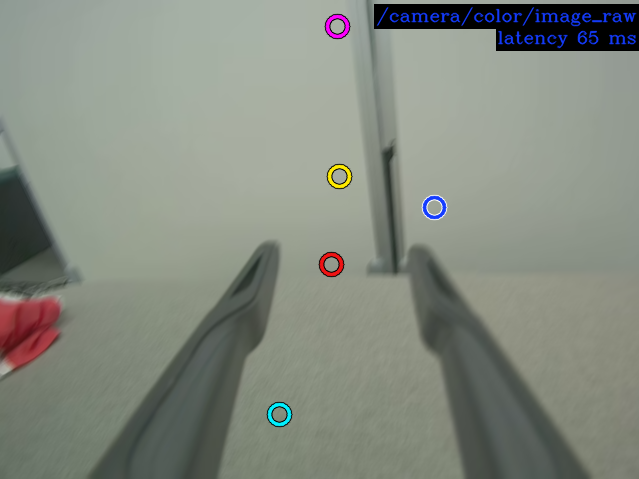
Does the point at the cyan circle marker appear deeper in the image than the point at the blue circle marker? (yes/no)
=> no
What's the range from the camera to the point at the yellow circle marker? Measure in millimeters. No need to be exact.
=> 680
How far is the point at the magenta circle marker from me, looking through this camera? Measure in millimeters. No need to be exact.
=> 567
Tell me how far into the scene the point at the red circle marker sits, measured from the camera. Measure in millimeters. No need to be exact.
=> 775
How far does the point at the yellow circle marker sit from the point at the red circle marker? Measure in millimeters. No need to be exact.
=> 214
